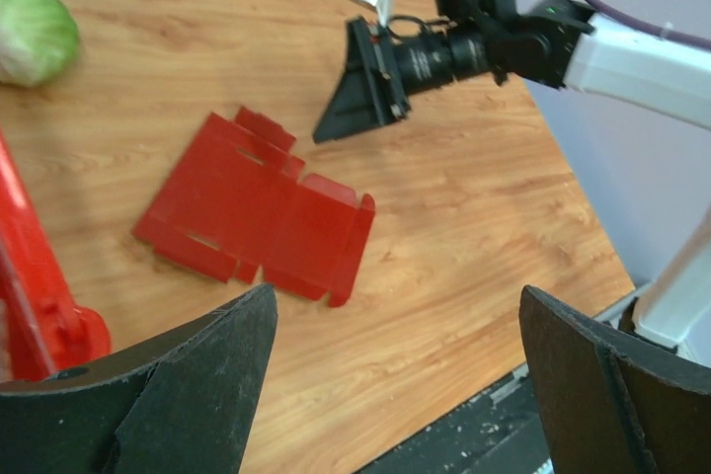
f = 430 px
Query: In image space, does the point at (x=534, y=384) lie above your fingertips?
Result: no
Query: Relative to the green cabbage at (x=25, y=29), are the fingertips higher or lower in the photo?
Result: lower
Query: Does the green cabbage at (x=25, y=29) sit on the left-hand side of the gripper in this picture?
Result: yes
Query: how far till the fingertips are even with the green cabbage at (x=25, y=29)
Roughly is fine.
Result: ~288 millimetres
